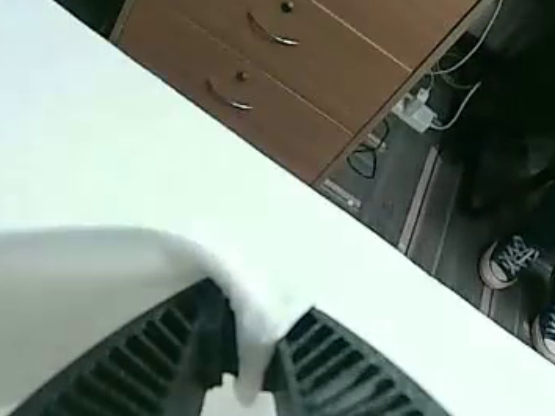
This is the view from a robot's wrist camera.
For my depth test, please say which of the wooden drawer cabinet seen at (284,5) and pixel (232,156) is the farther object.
The wooden drawer cabinet seen at (284,5)
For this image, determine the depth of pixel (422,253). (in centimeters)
157.5 centimeters
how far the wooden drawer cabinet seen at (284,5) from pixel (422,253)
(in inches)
25.1 inches
